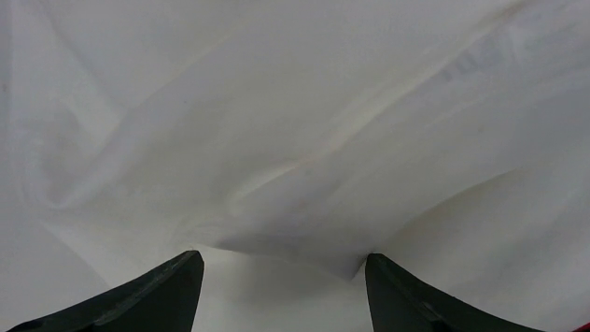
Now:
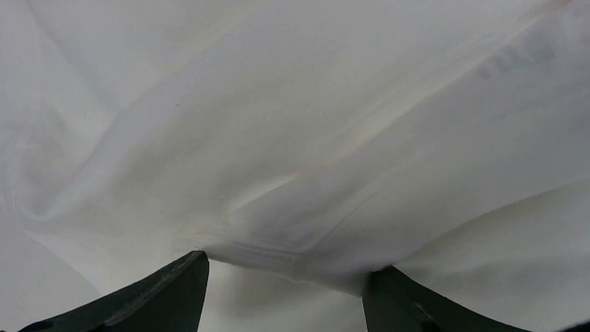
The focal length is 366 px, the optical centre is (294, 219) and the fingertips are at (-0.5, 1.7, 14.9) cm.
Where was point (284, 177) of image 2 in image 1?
[282, 167]
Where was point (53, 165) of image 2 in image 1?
[68, 158]
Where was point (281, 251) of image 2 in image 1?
[280, 237]
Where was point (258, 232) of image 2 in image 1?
[257, 221]
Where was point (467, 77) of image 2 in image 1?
[433, 79]
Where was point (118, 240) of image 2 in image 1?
[126, 229]
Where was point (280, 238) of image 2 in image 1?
[279, 226]
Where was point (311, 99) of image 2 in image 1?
[301, 94]
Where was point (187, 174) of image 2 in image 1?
[191, 165]
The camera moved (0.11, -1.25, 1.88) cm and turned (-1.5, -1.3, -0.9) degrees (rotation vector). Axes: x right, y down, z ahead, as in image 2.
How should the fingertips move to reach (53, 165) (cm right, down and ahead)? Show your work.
In image 1: (68, 158)
Lens distortion: small
With the camera's turn undone = (68, 158) rotated by (1.5, 1.3, 0.9) degrees = (79, 146)
Disparity in x = 79 − 53 = 26 px
Pixels from centre = 79 − 294 = -215 px
Depth = (focal length × move right − pixels from centre × move ahead) ÷ disparity = (366 × 0.11 − (-215) × 1.88) ÷ 26 = (40.26 − (-404.2)) ÷ 26 = 444.46 ÷ 26 = 17.1 cm
Right of the camera ≈ -11.4 cm
Down from the camera ≈ -2.6 cm
From the fingertips = (right, down, depth) − fingertips = (-11.4, -2.6, 17.1) − (-0.5, 1.7, 14.9) = (-10.9, -4.3, 2.2) cm
If I closed now, would that point be between the fingertips? no
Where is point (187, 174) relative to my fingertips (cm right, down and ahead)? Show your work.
In image 1: (191, 165)
Lens distortion: small
With the camera's turn undone = (191, 165) rotated by (1.5, 1.3, 0.9) degrees = (200, 154)
Disparity in y = 154 − 174 = -20 px
Pixels from centre = 154 − 219 = -65 px
Depth = (focal length × move down − pixels from centre × move ahead) ÷ disparity = (366 × (-1.25) − (-65) × 1.88) ÷ (-20) = (-457.5 − (-122.2)) ÷ (-20) = -335.3 ÷ (-20) = 16.8 cm
Right of the camera = (x − centre x) × depth ÷ focal length = (187 − 294) × 16.8 ÷ 366 = -4.9 cm
Down from the camera = (y − centre y) × depth ÷ focal length = (174 − 219) × 16.8 ÷ 366 = -2.1 cm
From the fingertips = (right, down, depth) − fingertips = (-4.9, -2.1, 16.8) − (-0.5, 1.7, 14.9) = (-4.4, -3.8, 1.9) cm
If I closed now, would that point be between the fingertips? no
